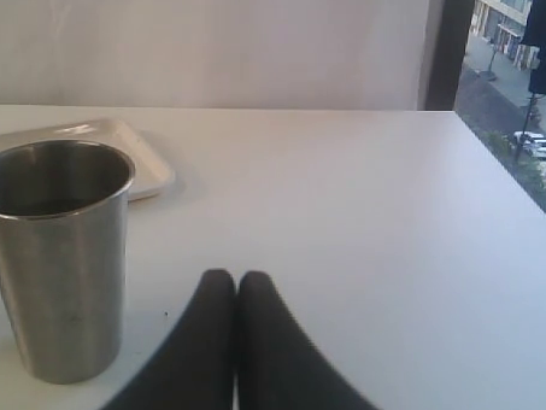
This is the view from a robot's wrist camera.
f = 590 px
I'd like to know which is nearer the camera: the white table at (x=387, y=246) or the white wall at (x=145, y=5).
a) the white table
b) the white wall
a) the white table
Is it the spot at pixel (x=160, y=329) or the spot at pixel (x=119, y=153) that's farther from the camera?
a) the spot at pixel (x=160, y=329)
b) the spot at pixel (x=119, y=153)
a) the spot at pixel (x=160, y=329)
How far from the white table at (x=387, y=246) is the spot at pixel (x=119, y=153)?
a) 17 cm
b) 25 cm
b) 25 cm
